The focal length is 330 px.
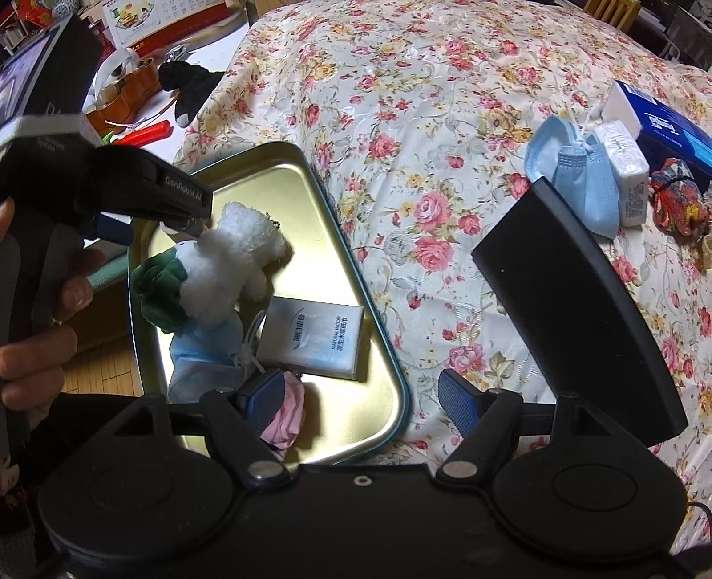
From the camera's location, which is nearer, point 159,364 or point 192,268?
point 192,268

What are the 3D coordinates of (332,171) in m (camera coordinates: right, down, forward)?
(-0.029, -0.108, 0.280)

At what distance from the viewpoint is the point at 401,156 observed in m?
0.240

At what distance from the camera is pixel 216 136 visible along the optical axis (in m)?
0.289

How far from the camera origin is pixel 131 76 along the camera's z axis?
35.3 cm

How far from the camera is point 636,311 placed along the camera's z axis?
0.404 feet

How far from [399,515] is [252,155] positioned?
1.091 feet

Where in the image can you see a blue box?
[659,125]

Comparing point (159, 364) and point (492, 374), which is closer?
point (492, 374)

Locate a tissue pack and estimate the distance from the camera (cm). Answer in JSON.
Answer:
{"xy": [623, 169], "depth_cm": 15.2}

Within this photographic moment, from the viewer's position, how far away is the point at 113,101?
1.102 ft

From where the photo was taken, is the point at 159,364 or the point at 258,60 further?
the point at 258,60

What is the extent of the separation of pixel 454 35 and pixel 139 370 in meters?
0.462

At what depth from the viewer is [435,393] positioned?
203 mm

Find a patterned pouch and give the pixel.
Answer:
(681,201)

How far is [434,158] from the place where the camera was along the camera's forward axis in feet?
0.767

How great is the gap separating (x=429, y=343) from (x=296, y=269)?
0.433 ft

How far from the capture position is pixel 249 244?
0.249 m

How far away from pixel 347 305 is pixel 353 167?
0.369ft

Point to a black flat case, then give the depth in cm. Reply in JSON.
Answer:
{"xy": [579, 312], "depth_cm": 14.7}

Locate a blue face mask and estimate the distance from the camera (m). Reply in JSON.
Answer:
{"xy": [205, 356], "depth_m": 0.225}

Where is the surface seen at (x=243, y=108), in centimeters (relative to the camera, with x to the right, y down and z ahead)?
(-14.0, -21.2, 32.0)
